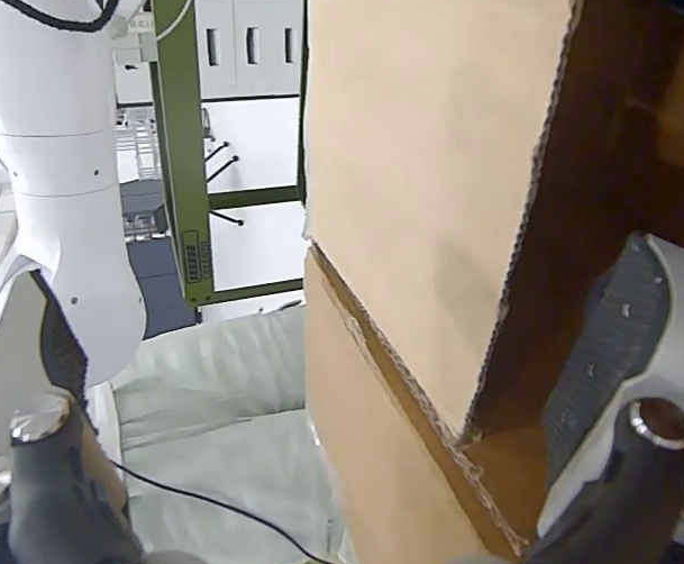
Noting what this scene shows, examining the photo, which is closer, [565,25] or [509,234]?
[565,25]

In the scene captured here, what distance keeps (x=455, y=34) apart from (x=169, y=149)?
27.52 inches

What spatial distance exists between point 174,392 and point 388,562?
583mm

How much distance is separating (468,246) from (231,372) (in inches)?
26.50

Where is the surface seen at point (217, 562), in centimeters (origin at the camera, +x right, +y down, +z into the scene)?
(-15.9, 34.5, 67.8)

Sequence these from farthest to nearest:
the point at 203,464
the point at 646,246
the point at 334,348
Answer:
the point at 203,464
the point at 334,348
the point at 646,246

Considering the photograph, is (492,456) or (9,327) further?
(492,456)

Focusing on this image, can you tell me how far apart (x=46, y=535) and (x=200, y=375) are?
704 mm

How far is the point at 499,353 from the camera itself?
0.128 meters

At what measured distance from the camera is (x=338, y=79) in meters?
0.161

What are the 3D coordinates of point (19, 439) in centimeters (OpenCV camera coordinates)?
(-4.7, 2.3, 7.8)

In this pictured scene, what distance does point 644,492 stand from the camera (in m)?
0.067

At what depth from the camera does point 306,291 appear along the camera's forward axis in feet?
0.824

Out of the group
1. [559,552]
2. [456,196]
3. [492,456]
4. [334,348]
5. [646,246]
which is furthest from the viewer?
[334,348]

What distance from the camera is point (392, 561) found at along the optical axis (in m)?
0.199

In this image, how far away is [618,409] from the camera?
7.8 centimetres

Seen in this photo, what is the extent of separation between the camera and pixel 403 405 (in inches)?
6.73

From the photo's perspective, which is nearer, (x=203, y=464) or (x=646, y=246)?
(x=646, y=246)

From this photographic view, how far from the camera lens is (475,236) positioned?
11.6cm

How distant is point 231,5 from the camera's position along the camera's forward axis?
156.6 cm

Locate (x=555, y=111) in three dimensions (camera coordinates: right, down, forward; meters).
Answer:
(0.036, -0.029, 0.089)

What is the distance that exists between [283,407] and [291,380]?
1.53 inches
